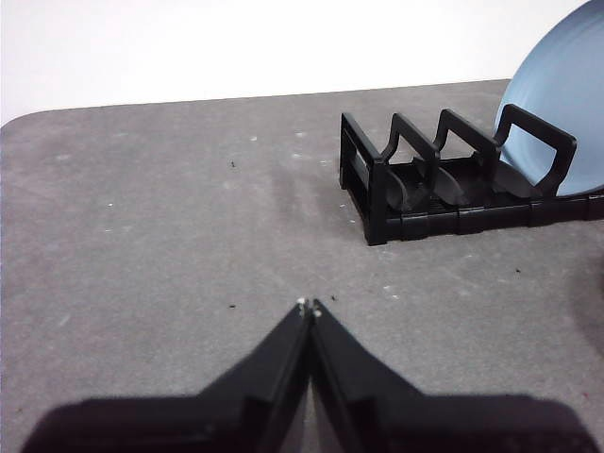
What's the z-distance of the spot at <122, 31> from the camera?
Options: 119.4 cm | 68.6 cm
68.6 cm
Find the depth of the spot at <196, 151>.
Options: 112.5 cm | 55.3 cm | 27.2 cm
55.3 cm
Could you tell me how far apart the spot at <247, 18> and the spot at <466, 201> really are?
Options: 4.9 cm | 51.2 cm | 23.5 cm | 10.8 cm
51.2 cm
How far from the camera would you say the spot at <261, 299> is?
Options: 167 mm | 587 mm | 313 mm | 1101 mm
313 mm
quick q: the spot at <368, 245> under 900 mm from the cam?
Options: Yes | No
Yes
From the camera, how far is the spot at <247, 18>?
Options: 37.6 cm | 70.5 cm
70.5 cm
